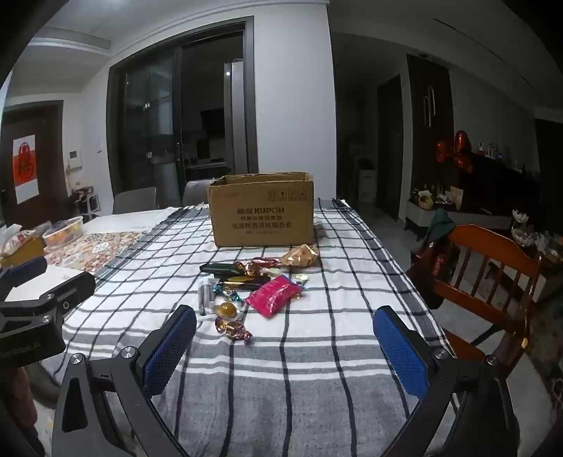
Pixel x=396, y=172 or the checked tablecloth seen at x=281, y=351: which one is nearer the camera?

The checked tablecloth seen at x=281, y=351.

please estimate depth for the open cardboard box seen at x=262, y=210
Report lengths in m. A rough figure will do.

About 0.5 metres.

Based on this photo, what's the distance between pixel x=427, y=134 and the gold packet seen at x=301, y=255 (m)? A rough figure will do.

About 2.6 metres.

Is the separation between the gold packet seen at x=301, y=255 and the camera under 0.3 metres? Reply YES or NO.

NO.

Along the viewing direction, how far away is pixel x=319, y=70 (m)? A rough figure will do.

About 1.2 metres.

